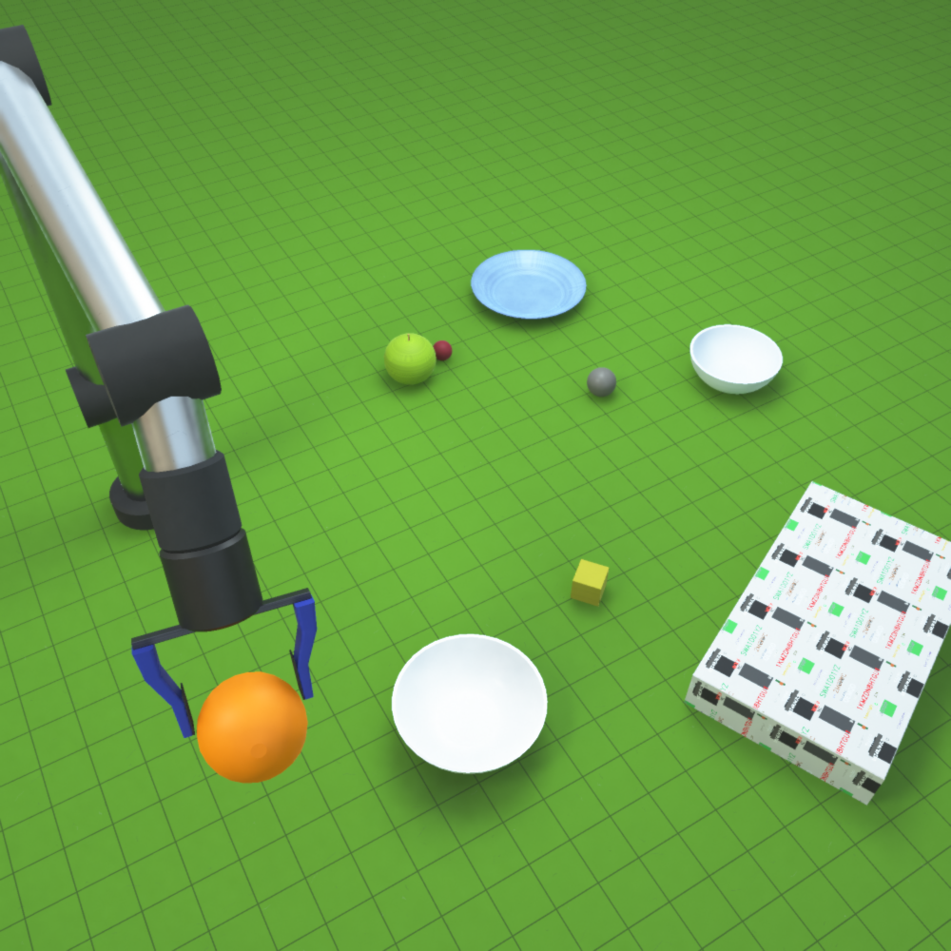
Say how far point column 112, row 421 is from the cube at column 589, row 582.
Answer: 0.55 m
Say how far point column 428, row 287 is from the ball at column 442, row 350.
Answer: 0.18 m
Say how far the box at column 832, row 641 is from the plate at column 528, row 283.
Answer: 0.74 m
Say how far point column 429, row 614 is from point column 9, row 703.
Answer: 0.44 m
